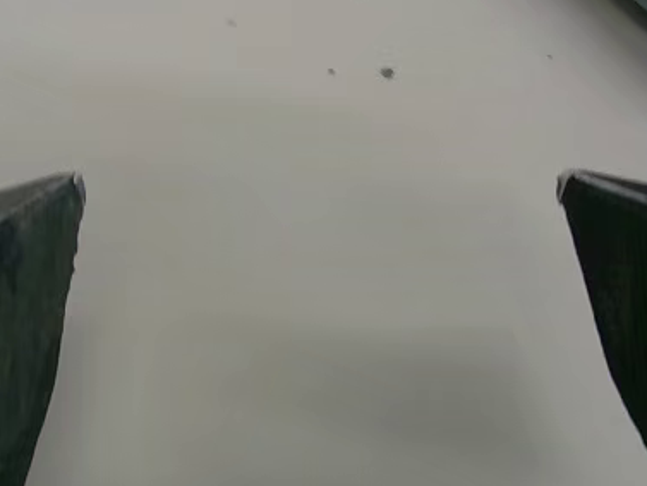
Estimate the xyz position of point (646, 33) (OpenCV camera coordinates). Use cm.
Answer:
(8.7, -5.7, 18.2)

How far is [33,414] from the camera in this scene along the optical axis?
3.01 inches

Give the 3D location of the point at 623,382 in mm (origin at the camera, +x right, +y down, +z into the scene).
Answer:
(37, 17, 86)

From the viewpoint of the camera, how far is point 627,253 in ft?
0.27

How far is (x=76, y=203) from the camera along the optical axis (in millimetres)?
97

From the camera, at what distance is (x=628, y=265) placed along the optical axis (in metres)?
0.08

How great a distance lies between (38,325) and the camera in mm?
79

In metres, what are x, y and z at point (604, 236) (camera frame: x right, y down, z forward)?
(0.036, -0.001, 0.088)

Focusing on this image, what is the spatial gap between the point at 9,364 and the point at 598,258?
0.07 metres

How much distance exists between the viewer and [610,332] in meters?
0.09

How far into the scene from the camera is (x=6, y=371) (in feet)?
0.23

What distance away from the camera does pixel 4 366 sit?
6.8cm

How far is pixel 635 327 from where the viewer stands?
8.2 cm
